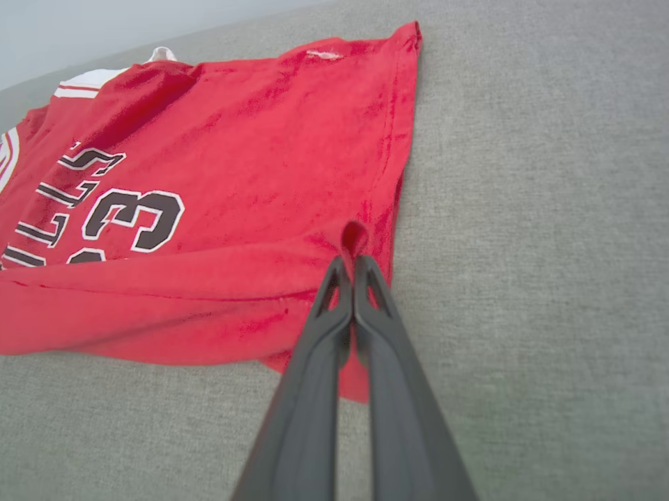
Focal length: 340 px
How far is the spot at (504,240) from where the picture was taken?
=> ~16.5 cm
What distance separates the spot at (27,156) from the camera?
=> ~31.9 cm
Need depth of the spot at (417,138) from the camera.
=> ~20.7 cm
